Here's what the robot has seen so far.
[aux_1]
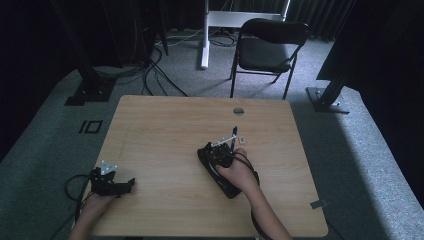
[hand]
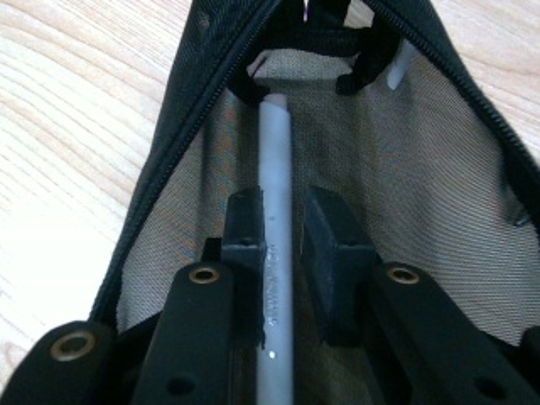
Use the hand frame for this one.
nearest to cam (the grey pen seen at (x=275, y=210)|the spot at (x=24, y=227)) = grey pen seen at (x=275, y=210)
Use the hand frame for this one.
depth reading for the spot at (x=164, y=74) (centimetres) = 17
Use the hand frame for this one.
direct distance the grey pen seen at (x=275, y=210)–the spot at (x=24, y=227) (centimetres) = 11
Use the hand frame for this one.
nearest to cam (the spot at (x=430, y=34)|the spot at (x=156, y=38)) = spot at (x=430, y=34)
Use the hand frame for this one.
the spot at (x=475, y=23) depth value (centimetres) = 17
